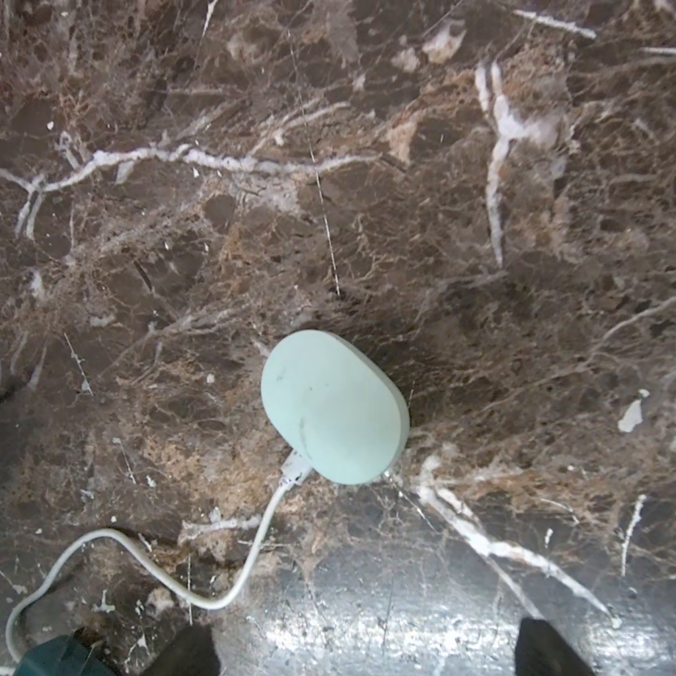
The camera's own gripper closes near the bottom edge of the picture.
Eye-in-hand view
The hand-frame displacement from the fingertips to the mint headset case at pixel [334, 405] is 1.2 cm left, 1.3 cm up and 7.9 cm forward.
